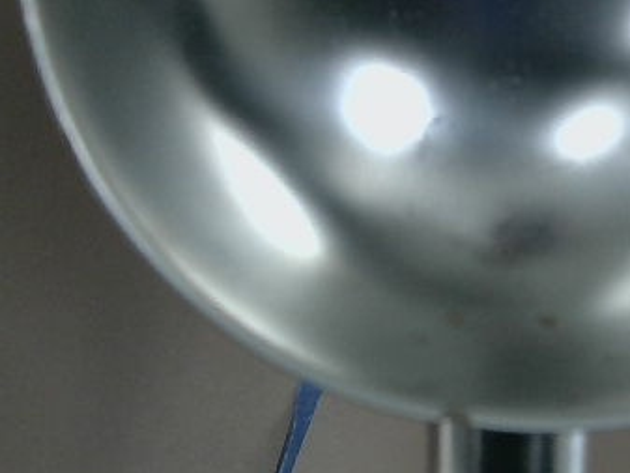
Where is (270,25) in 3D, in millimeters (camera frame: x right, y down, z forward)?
(-5, -26, 105)

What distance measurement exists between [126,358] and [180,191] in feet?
0.800

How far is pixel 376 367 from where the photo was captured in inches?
3.55

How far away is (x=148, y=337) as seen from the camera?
12.89 inches

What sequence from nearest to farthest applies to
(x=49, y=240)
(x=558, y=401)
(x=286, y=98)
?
(x=558, y=401)
(x=286, y=98)
(x=49, y=240)

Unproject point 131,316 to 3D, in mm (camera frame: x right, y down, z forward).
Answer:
(-66, 29, 323)

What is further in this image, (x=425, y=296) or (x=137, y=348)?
(x=137, y=348)

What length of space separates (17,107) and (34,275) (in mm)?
61

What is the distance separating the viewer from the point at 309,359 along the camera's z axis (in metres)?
0.092

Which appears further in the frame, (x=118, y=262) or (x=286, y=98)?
(x=118, y=262)

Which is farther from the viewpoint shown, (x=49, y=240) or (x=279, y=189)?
(x=49, y=240)

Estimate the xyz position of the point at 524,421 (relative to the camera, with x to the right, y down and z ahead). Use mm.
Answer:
(21, 18, 85)

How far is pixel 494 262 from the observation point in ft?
0.311

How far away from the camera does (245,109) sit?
0.104 metres

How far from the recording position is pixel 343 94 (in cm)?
10.6

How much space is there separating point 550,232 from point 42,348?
26.4cm

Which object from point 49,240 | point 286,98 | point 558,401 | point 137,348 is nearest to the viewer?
point 558,401

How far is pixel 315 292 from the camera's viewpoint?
0.095 meters

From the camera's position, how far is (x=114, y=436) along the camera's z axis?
1.129 ft

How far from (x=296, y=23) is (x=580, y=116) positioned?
0.036 meters

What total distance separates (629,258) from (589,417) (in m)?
0.018

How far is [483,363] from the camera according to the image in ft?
0.287
